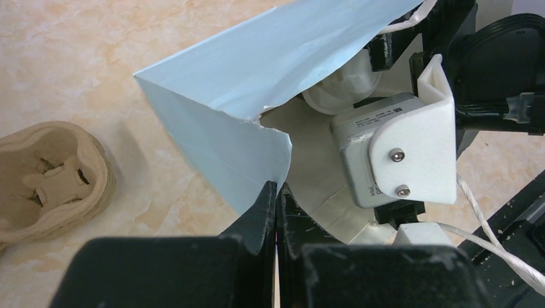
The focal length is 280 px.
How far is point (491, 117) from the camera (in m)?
0.15
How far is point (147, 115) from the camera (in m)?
0.37
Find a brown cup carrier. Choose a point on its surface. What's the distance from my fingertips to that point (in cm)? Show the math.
Where the fingertips would meet: at (277, 190), depth: about 14.9 cm
Brown cup carrier: at (57, 179), depth: about 29.5 cm
Forward = object depth - fingertip depth = 29.5 - 14.9 = 14.6 cm
Right of the fingertips: about -23.6 cm
Down from the fingertips: about 0.9 cm
Distance = sqrt(forward^2 + right^2 + down^2) = sqrt(14.6^2 + (-23.6)^2 + 0.9^2) = 27.8 cm
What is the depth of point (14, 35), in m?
0.37
